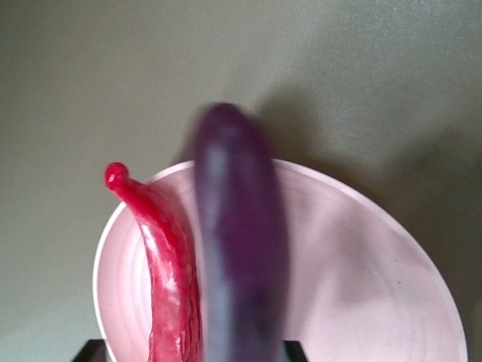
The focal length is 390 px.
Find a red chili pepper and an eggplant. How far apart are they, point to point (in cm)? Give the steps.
Red chili pepper: pixel (177, 327), depth ≈ 21.6 cm
Eggplant: pixel (239, 195), depth ≈ 15.3 cm
Difference in the image plane ≈ 7.8 cm
Depth difference = 21.6 − 15.3 = 6.3 cm
Total distance = √(difference in the image plane² + depth difference²) = √(7.8² + 6.3²) = 10.0 cm
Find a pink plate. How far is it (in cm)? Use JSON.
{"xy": [376, 320], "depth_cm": 19.2}
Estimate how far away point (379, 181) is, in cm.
17.5
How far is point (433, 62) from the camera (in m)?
0.153
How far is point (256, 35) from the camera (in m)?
0.176
